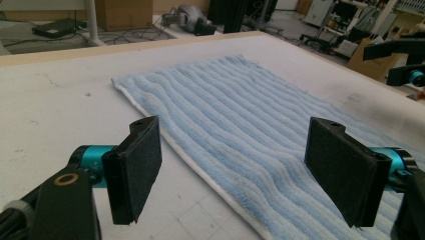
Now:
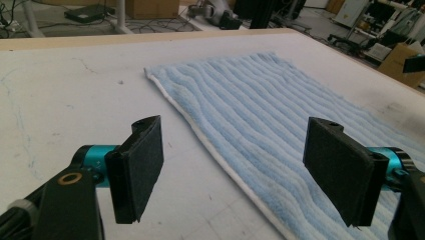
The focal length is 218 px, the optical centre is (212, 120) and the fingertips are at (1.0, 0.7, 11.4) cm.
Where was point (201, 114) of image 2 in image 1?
[169, 118]
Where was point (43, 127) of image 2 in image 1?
[5, 145]
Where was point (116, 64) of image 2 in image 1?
[83, 77]
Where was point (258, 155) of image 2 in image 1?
[225, 152]
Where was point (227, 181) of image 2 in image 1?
[195, 179]
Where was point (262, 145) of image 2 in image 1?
[228, 142]
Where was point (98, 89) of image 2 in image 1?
[64, 103]
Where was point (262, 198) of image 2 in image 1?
[228, 192]
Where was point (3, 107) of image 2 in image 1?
out of view
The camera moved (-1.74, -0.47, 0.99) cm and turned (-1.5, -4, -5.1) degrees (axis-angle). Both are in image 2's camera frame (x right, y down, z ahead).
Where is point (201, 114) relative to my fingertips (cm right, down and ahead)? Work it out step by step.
Match in image 1: (169, 118)
Lens distortion: small
With the camera's turn undone = (169, 118) rotated by (1.5, 4, 5.1) degrees = (185, 109)
Shift in x = 185 - 201 = -16 px
Pixels from centre = 185 - 212 = -27 px
Depth = (focal length * move right - pixels from centre * move ahead) / shift = (218 * (-1.74) - (-27) * 0.99) / (-16) = (-379.32 - (-26.73)) / (-16) = -352.59 / (-16) = 22.0 cm
Right of the camera = (x - centre x) * depth / focal length = (201 - 212) * 22.0 / 218 = -1.1 cm
Down from the camera = (y - centre y) * depth / focal length = (114 - 120) * 22.0 / 218 = -0.6 cm
Offset = (right, down, depth) - fingertips = (-1.1, -0.6, 22.0) - (1.0, 0.7, 11.4) = (-2.1, -1.3, 10.6) cm
Between the fingers? no
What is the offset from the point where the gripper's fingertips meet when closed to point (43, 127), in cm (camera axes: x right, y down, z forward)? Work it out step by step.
Match in image 1: (5, 145)
Lens distortion: small
With the camera's turn undone = (5, 145) rotated by (1.5, 4, 5.1) degrees = (31, 121)
Shift in x = 31 - 43 = -12 px
Pixels from centre = 31 - 212 = -181 px
Depth = (focal length * move right - pixels from centre * move ahead) / shift = (218 * (-1.74) - (-181) * 0.99) / (-12) = (-379.32 - (-179.19)) / (-12) = -200.13 / (-12) = 16.7 cm
Right of the camera ~ -13.1 cm
Down from the camera ~ 0.6 cm
Offset = (right, down, depth) - fingertips = (-13.1, 0.6, 16.7) - (1.0, 0.7, 11.4) = (-14.1, -0.1, 5.3) cm
Between the fingers? no
